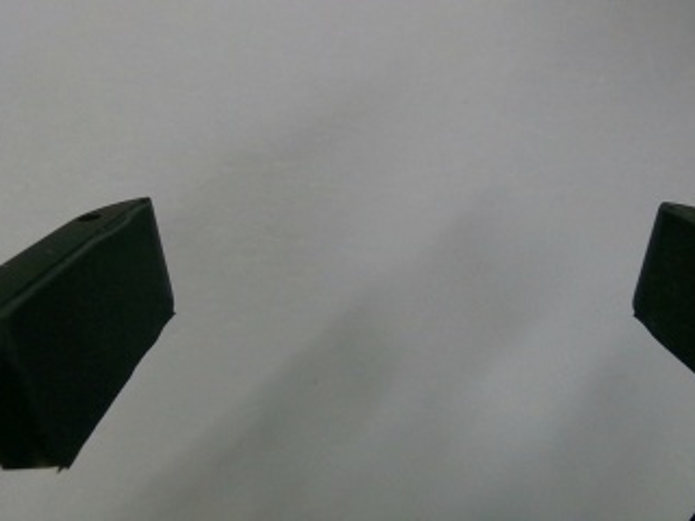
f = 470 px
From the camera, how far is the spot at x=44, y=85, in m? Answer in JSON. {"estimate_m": 0.195}
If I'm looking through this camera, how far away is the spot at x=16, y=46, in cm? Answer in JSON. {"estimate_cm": 20.2}
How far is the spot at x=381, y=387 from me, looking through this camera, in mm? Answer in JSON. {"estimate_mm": 145}
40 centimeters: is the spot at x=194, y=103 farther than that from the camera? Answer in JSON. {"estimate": false}
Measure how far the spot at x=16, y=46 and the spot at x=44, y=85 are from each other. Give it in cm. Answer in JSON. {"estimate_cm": 2.6}
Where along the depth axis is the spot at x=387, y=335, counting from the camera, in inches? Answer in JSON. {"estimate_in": 6.0}
